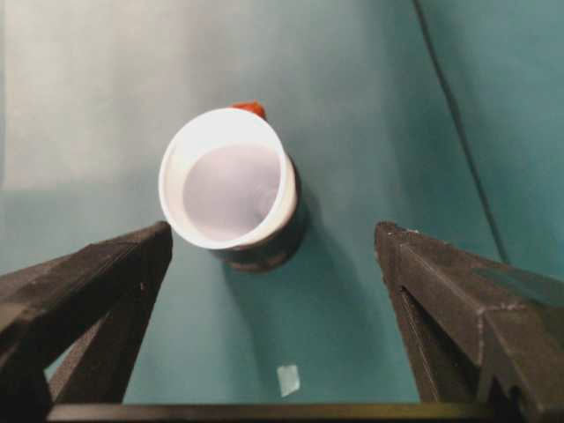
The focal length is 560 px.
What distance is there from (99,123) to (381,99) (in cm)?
21.7

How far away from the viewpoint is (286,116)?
16.20 inches

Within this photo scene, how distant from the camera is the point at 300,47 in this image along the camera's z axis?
17.02 inches

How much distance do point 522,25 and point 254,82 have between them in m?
0.210

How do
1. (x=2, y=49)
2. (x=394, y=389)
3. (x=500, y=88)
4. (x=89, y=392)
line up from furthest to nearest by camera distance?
(x=2, y=49) > (x=500, y=88) > (x=394, y=389) > (x=89, y=392)

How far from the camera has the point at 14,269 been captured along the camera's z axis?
39.1 cm

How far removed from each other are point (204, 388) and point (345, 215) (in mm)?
147

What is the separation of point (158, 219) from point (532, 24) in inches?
12.56

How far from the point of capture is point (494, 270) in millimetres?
82

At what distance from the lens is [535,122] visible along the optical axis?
390 mm

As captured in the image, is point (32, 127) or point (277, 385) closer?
point (277, 385)

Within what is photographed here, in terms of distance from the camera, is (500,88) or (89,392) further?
(500,88)

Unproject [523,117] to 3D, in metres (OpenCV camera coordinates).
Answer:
(0.165, -0.086, 0.392)

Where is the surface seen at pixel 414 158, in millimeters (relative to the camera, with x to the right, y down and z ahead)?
(86, -56, 389)

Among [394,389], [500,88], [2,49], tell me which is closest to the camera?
[394,389]

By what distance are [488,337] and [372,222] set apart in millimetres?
313

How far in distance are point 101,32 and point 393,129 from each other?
258 mm

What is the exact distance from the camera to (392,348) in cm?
34.5

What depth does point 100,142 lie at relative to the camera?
0.421 metres

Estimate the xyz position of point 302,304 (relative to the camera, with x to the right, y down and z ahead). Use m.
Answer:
(0.006, 0.044, 0.361)

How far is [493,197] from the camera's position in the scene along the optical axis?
0.373 m

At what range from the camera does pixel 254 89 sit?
0.423 metres
